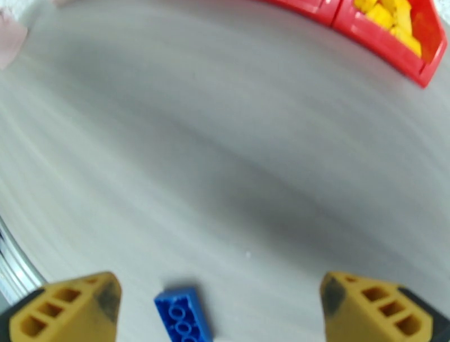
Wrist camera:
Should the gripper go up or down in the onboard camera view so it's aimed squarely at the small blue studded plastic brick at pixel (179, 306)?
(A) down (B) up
A
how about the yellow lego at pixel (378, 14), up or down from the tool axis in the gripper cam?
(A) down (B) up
B
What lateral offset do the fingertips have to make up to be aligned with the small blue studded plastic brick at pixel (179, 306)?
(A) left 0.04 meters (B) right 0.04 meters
A
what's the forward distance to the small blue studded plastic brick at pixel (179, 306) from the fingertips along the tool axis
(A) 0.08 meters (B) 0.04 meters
B
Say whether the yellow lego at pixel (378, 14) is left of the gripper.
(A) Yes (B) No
B
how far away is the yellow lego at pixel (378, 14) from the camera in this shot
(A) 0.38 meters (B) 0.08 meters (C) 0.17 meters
C
